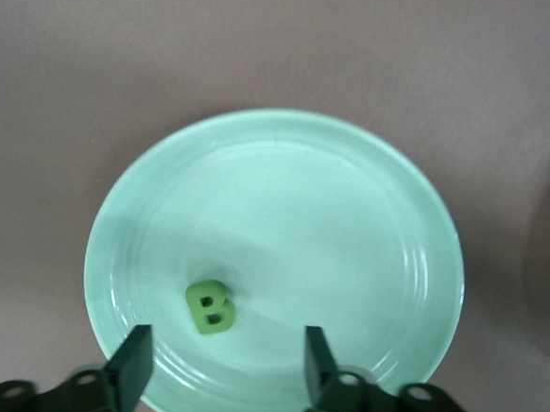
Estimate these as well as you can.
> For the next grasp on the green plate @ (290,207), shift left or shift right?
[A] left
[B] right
[B] right
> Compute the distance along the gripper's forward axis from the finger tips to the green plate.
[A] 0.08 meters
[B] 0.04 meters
[B] 0.04 meters
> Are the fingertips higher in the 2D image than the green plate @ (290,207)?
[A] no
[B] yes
[A] no
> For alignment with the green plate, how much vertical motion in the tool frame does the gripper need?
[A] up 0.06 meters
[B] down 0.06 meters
[A] up 0.06 meters
